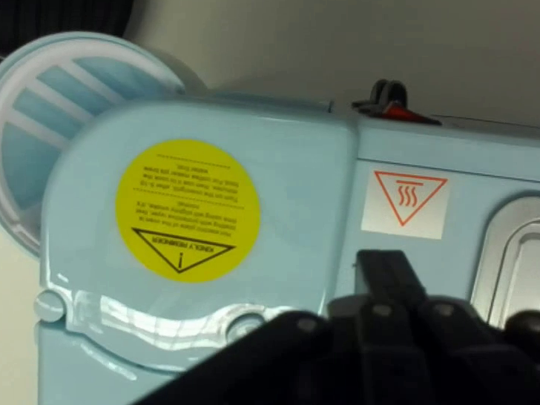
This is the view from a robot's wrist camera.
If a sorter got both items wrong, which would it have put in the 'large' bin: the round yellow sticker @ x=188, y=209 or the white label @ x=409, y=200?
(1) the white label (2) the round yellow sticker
1
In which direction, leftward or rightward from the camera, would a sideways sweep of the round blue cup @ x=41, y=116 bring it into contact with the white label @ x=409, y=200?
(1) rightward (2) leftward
1
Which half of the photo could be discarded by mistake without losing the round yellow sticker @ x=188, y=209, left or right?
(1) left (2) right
2
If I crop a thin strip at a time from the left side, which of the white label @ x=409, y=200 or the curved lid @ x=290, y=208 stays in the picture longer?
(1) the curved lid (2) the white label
2
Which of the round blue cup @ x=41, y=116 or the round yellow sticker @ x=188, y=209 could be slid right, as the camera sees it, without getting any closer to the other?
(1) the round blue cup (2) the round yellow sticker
2
